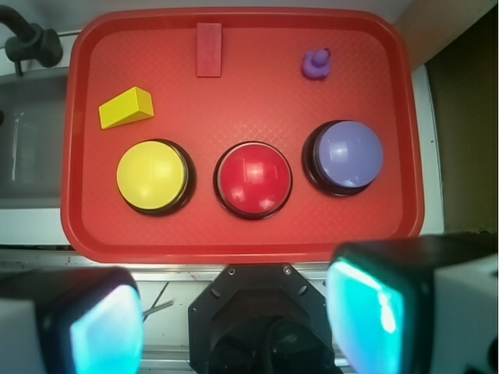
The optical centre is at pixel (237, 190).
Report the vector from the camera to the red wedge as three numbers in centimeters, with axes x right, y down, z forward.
(-3.3, -16.5, 29.5)
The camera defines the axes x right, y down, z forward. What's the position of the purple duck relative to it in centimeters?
(9.3, -14.7, 29.3)
